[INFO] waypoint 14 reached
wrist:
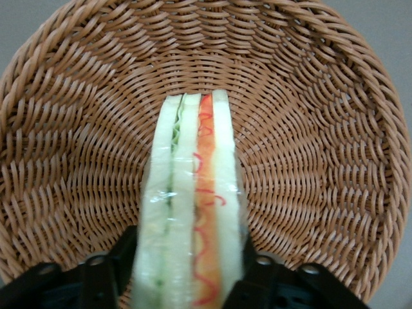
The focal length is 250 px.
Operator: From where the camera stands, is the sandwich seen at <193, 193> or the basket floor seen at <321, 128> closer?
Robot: The sandwich is nearer the lens.
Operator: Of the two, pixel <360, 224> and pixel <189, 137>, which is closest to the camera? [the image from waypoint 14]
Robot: Pixel <189, 137> is closest.
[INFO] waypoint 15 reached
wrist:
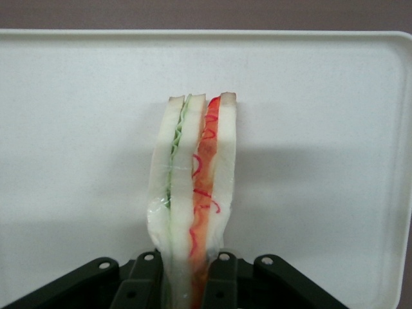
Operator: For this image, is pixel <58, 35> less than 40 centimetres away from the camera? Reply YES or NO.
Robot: YES
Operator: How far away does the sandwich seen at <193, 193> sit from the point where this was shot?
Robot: Somewhere near 12.6 centimetres.
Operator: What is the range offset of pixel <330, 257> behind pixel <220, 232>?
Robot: 11.0 centimetres farther.
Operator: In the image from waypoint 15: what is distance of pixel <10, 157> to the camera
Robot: 20.3 centimetres.
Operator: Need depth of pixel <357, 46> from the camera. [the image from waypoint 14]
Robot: Estimated at 15.9 centimetres.
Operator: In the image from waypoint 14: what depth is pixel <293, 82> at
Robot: Close to 20.1 centimetres.
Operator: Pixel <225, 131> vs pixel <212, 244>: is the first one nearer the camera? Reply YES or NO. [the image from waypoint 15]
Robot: NO
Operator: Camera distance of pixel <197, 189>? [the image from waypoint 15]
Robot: The depth is 12.7 centimetres.
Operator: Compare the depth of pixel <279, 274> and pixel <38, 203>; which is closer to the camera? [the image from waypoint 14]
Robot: Looks like pixel <279, 274>.
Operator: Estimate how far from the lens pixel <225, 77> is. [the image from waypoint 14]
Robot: It's roughly 20.1 centimetres from the lens.
